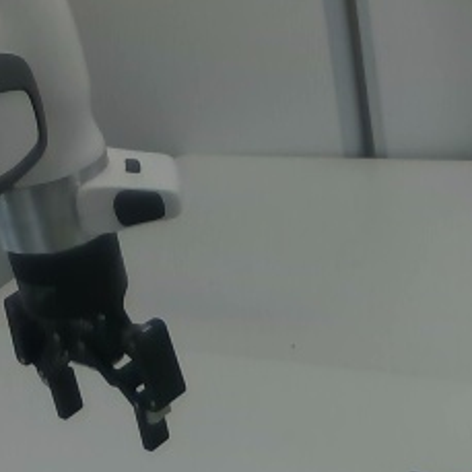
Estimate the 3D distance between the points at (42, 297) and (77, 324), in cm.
4.4
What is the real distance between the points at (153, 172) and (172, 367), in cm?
13.4
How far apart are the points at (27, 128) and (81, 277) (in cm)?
12.5
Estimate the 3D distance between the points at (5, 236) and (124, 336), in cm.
10.6
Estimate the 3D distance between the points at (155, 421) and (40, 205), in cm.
18.1
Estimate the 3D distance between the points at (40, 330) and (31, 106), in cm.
24.0
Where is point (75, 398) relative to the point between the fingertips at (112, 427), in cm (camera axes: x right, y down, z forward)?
-3.1, -2.2, 2.3
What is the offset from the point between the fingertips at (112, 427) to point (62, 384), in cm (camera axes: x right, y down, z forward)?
-3.9, -3.3, 0.9
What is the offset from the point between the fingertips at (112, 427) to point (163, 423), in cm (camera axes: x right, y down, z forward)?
4.2, -0.3, -4.3
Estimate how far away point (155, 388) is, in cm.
85.5
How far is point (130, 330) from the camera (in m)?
0.849
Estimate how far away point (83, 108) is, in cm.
78.8
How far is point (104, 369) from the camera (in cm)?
87.3
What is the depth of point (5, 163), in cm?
72.2
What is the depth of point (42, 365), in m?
0.932
